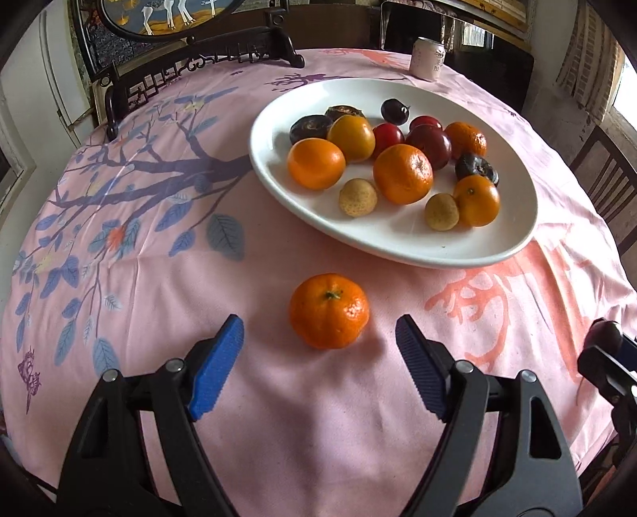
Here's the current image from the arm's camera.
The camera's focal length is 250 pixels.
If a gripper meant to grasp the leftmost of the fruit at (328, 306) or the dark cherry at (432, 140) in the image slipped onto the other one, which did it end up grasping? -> the dark cherry
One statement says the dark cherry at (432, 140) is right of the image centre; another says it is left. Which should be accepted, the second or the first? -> the first
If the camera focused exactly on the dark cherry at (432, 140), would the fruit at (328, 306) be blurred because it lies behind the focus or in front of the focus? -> in front of the focus
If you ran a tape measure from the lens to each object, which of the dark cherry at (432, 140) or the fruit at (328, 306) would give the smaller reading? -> the fruit
